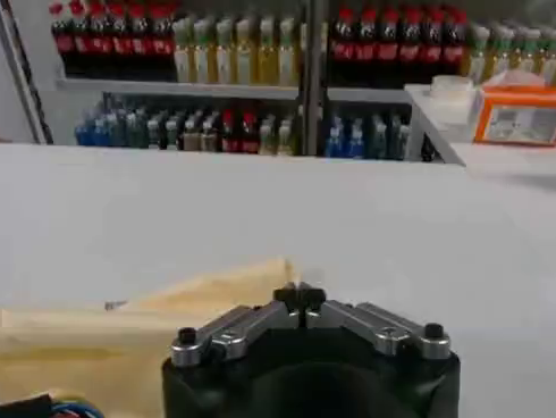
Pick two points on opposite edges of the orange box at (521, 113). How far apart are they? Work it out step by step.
Real span ≈ 10.2 cm
Edge pixels: (520, 144), (523, 86)
Span in the image = √((523 − 520)² + (144 − 86)²) = 58 px
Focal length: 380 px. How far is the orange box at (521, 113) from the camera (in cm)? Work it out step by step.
Depth = focal length × real span / span in the image = 380 × 10.2 / 58 = 66.8 cm
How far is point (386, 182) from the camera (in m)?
0.548
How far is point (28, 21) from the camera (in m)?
1.310
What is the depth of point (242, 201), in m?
0.493
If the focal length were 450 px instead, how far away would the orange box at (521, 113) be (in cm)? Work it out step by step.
Depth = focal length × real span / span in the image = 450 × 10.2 / 58 = 79.1 cm
